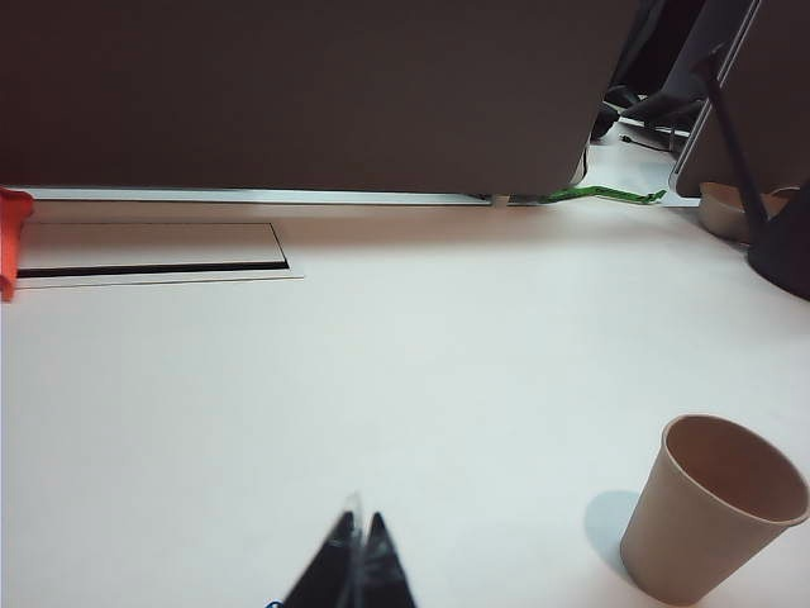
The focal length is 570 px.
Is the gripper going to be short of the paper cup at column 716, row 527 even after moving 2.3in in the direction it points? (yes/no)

Yes

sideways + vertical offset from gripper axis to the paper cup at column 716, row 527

6.3in to the right, then 6.2in down

